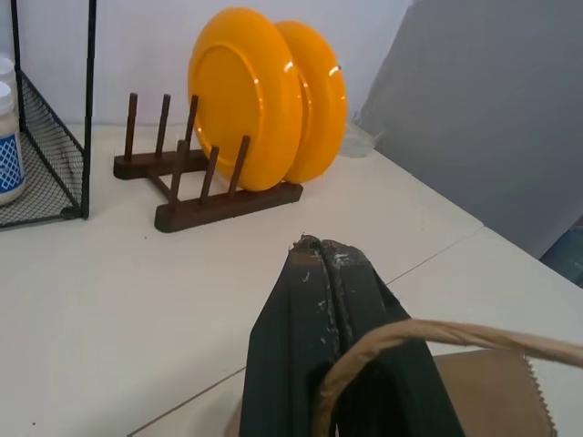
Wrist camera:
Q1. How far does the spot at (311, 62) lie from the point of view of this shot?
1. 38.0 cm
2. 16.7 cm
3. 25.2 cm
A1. 1.

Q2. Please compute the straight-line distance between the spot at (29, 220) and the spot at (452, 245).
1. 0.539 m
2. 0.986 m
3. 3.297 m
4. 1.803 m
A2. 1.

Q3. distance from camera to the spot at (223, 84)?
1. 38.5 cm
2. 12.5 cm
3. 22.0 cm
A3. 1.

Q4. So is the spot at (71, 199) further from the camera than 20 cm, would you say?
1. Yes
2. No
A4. 1.

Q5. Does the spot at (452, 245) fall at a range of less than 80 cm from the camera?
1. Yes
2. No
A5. 1.

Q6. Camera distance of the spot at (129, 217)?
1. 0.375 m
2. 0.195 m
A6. 1.

